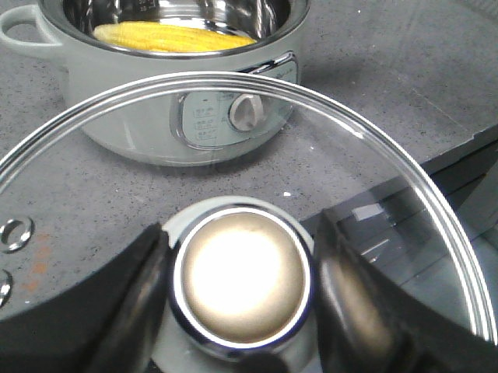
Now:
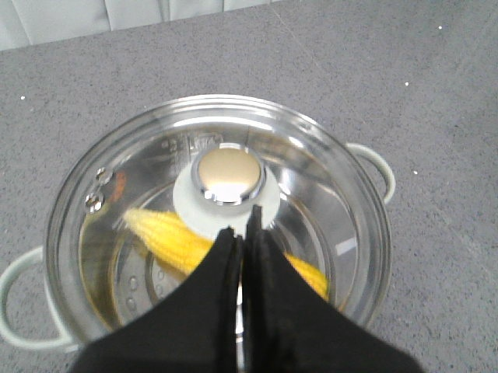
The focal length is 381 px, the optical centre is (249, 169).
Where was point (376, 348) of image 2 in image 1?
on the gripper
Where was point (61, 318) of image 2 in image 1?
[52, 23]
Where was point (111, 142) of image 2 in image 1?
out of view
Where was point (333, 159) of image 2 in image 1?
out of view
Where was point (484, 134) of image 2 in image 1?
[410, 14]
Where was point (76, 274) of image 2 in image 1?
[63, 11]
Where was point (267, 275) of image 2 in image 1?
on the gripper
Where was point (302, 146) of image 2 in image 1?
out of view
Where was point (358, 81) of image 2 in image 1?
out of view
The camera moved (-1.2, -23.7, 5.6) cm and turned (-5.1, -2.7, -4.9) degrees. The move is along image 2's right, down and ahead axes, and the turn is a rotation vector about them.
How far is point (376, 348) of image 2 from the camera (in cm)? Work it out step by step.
In image 1: it moves with the camera, so can't triangulate
Estimated depth ≈ 6.0 cm
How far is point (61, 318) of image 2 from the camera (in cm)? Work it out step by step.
In image 1: (52, 23)
Lens distortion: small
Without the rotation = (52, 23) rotated by (5.1, 2.7, 4.9) degrees = (81, -30)
Disparity in y = -30 - 318 = -348 px
Pixels from centre = -30 - 169 = -199 px
Depth = (focal length × move down - pixels from centre × move ahead) / disparity = (381 × (-23.7) - (-199) × 5.6) / (-348) = (-9029.7 - (-1114.4)) / (-348) = -7915.3 / (-348) = 22.7 cm
